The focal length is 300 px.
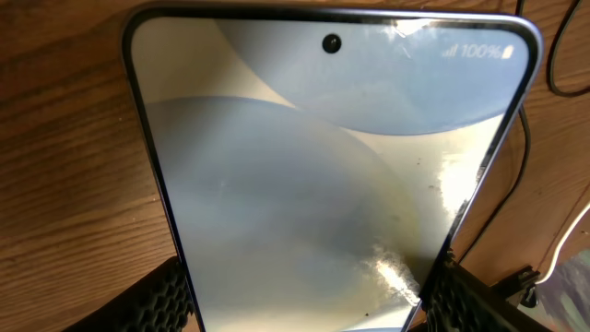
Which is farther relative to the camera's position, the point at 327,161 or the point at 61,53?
the point at 61,53

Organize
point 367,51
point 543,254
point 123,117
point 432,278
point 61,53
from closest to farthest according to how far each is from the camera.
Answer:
1. point 367,51
2. point 432,278
3. point 61,53
4. point 123,117
5. point 543,254

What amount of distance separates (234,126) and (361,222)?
39 millimetres

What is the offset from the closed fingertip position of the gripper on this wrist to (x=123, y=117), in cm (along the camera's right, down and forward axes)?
(-9.8, -6.2, 7.6)

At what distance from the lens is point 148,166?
0.190 m

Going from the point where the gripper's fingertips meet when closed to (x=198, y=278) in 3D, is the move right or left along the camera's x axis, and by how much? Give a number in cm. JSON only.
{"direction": "left", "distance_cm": 2.7}

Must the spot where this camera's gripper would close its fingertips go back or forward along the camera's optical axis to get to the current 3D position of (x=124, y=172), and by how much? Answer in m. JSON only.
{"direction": "forward", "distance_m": 0.090}

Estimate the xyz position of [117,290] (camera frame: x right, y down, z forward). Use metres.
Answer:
(-0.134, 0.093, 0.223)

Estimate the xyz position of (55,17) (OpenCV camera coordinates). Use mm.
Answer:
(-114, -70, 140)

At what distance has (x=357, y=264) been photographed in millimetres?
83

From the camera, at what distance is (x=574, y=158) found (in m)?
0.413

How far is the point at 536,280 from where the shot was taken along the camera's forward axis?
555 millimetres

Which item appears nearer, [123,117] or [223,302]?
[223,302]

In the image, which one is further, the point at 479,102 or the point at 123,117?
the point at 123,117

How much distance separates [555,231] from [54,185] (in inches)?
26.87

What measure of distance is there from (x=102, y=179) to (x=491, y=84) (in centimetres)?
20.1

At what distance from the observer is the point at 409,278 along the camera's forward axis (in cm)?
8.7

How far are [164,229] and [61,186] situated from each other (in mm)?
68

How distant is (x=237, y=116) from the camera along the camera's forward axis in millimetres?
60

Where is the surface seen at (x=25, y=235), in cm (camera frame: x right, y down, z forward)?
(-16.4, 4.2, 18.0)

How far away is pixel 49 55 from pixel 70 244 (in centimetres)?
11.8

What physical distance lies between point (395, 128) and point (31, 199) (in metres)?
0.208

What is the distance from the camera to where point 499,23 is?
0.051 meters

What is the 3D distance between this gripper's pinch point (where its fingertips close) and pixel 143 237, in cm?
15.9

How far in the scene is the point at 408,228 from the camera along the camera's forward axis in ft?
0.249

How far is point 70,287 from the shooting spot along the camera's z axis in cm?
20.7

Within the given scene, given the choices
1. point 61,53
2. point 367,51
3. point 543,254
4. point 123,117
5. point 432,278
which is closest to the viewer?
point 367,51
